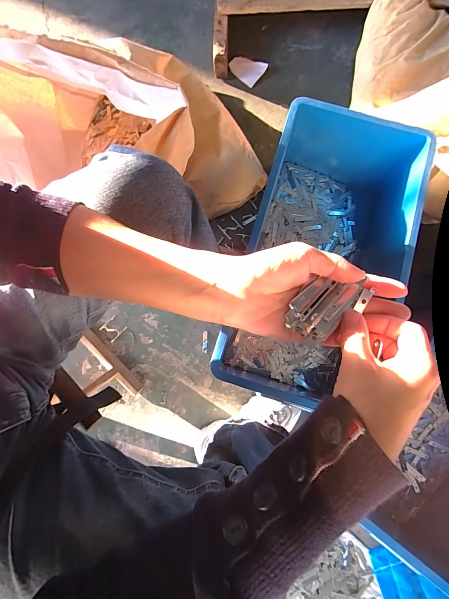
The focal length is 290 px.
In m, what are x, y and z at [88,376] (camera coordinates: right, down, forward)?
(-0.331, 0.186, 0.703)

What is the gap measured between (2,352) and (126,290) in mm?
221

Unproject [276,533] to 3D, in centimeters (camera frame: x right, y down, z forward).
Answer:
(2.9, 13.0, 16.0)

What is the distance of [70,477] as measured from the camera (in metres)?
0.299

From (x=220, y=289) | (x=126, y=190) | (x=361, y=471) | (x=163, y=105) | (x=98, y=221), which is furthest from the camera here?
(x=163, y=105)

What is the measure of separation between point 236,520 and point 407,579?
76.0 centimetres

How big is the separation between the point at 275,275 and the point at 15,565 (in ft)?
1.131

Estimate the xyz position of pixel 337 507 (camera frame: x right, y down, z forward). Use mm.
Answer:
(61, 112, 155)

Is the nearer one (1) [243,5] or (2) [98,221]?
(2) [98,221]

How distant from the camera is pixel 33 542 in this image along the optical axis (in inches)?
10.47

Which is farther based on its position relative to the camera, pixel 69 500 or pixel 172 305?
pixel 69 500

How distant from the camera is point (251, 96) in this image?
858 millimetres

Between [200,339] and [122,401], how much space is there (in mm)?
237

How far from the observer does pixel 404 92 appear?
0.750m

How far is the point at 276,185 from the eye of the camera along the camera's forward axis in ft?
2.499

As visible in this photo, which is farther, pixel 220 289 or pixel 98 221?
pixel 98 221

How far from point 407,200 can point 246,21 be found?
0.769m

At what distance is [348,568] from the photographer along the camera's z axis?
2.069 ft

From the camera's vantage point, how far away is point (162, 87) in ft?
1.353

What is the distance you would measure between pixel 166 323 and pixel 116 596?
0.571 m

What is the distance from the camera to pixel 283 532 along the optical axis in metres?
0.160

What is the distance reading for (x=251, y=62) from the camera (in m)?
0.857

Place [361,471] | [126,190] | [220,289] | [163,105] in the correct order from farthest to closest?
1. [163,105]
2. [126,190]
3. [220,289]
4. [361,471]
